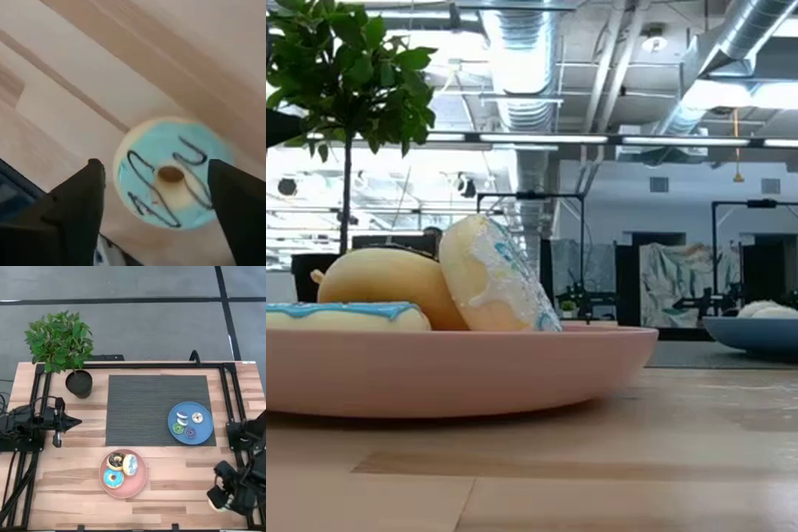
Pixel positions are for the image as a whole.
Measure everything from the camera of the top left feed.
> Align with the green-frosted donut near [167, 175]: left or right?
Right.
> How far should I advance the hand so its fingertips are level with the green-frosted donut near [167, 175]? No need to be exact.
Around 5 cm.
